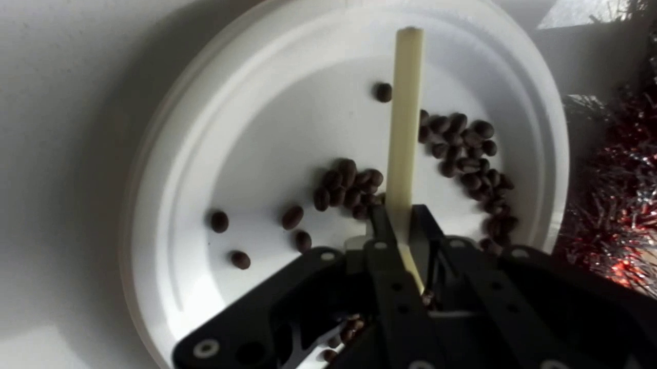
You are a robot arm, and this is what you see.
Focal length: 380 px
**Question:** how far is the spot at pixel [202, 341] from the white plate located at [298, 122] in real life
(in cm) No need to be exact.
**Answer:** 10 cm.

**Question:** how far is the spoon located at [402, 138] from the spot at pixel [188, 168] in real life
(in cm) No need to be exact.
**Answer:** 9 cm.

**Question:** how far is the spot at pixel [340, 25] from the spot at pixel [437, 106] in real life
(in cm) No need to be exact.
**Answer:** 7 cm.

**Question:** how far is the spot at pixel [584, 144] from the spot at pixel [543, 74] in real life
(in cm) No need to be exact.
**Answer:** 7 cm.

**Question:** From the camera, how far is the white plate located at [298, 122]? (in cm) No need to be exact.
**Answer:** 16 cm.

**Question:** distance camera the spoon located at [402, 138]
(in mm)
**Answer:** 149 mm.

